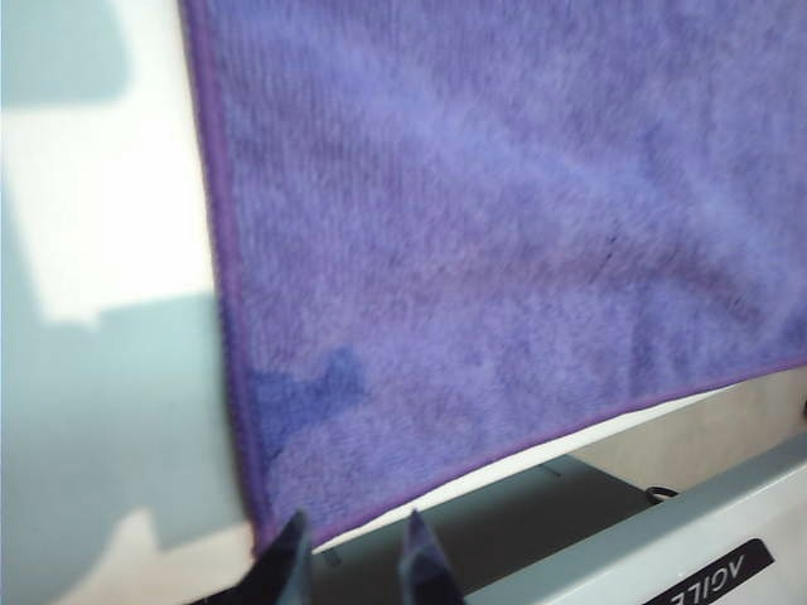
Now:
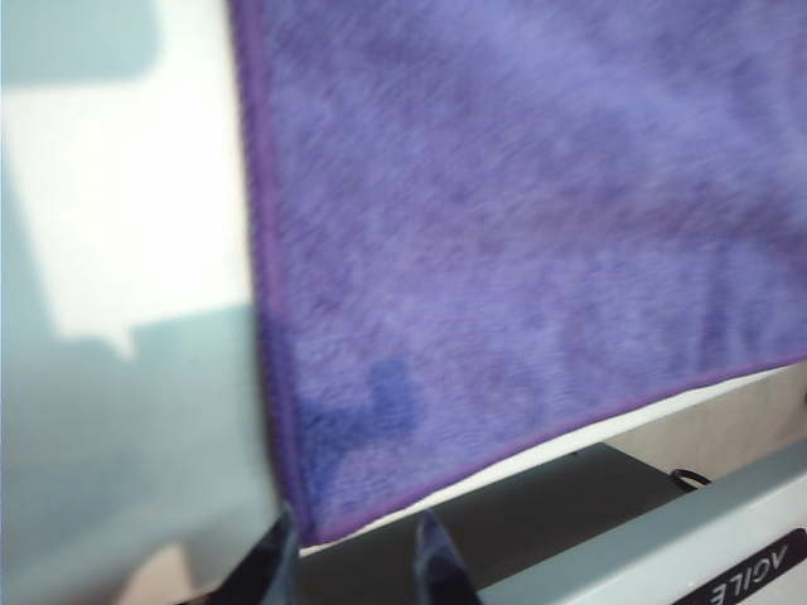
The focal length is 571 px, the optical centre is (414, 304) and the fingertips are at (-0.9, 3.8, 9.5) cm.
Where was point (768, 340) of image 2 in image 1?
[698, 367]
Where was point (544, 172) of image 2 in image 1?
[467, 237]
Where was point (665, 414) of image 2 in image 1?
[605, 435]
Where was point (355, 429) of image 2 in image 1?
[311, 459]
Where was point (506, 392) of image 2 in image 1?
[449, 422]
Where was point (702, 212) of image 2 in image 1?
[618, 259]
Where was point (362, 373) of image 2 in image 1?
[317, 411]
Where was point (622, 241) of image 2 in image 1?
[547, 287]
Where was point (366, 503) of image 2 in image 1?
[324, 522]
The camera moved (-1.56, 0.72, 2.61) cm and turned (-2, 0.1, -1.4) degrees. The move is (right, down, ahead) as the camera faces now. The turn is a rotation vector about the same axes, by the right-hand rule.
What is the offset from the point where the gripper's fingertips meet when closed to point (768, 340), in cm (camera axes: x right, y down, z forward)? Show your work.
In image 1: (698, 367)
Lens distortion: small
Without the rotation = (698, 367) rotated by (2, -0.1, 1.4) degrees = (694, 354)
Disparity in x = 694 - 768 = -74 px
Pixels from centre = 694 - 414 = 280 px
Depth = (focal length * move right - pixels from centre * move ahead) / disparity = (571 * (-1.56) - 280 * 2.61) / (-74) = (-890.76 - 730.8) / (-74) = -1621.56 / (-74) = 21.9 cm
Right of the camera = (x - centre x) * depth / focal length = (768 - 414) * 21.9 / 571 = 13.6 cm
Down from the camera = (y - centre y) * depth / focal length = (340 - 304) * 21.9 / 571 = 1.4 cm
Offset = (right, down, depth) - fingertips = (13.6, 1.4, 21.9) - (-0.9, 3.8, 9.5) = (14.5, -2.4, 12.4) cm
Would closing now pinch that exact spot? no
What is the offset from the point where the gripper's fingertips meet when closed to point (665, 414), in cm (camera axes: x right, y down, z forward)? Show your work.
In image 1: (605, 435)
Lens distortion: small
Without the rotation = (605, 435) rotated by (2, -0.1, 1.4) degrees = (599, 419)
Disparity in x = 599 - 665 = -66 px
Pixels from centre = 599 - 414 = 185 px
Depth = (focal length * move right - pixels from centre * move ahead) / disparity = (571 * (-1.56) - 185 * 2.61) / (-66) = (-890.76 - 482.85) / (-66) = -1373.61 / (-66) = 20.8 cm
Right of the camera = (x - centre x) * depth / focal length = (665 - 414) * 20.8 / 571 = 9.1 cm
Down from the camera = (y - centre y) * depth / focal length = (414 - 304) * 20.8 / 571 = 4.0 cm
Offset = (right, down, depth) - fingertips = (9.1, 4.0, 20.8) - (-0.9, 3.8, 9.5) = (10.0, 0.2, 11.3) cm
Would closing now pinch that exact spot? no
